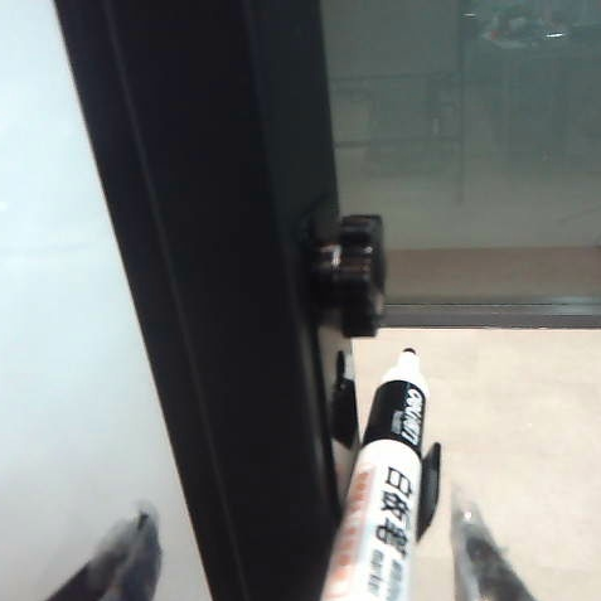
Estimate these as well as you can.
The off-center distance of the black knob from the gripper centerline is 0.8 cm right.
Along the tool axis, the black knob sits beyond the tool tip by 2.3 cm.
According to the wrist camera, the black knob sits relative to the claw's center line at 3.6 cm up.
